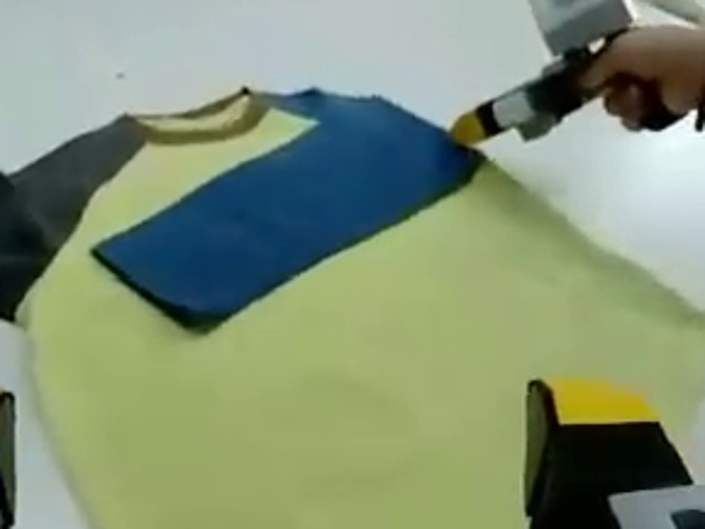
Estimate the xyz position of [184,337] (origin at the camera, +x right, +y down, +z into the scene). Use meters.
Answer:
(-0.083, 0.039, 0.251)

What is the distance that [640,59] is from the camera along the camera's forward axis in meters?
0.319

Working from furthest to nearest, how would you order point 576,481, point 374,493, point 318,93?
point 318,93
point 374,493
point 576,481

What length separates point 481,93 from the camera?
0.544 metres

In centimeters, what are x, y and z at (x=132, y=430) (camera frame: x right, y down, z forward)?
(-9.4, 7.8, 21.0)

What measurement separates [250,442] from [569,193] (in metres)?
0.324

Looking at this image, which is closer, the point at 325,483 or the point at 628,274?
the point at 325,483

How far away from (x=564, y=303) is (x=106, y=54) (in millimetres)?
535

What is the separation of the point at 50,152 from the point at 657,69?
47.4cm

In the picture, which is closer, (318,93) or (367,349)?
(367,349)

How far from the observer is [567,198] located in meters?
0.403

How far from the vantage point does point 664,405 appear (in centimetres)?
25.3

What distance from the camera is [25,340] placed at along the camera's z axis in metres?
0.229

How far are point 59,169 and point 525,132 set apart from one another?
1.230 ft

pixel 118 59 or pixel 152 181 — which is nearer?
pixel 152 181

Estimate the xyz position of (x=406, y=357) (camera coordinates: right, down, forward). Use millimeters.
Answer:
(28, 48, 266)

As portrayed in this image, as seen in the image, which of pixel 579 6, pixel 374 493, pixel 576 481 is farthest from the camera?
pixel 579 6

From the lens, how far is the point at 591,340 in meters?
0.287

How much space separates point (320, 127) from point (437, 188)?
0.117 metres

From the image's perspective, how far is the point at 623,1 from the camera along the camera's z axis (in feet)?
1.024

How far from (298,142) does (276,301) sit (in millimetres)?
170

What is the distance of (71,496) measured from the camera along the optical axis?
181 millimetres

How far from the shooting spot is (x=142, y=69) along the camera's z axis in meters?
0.488
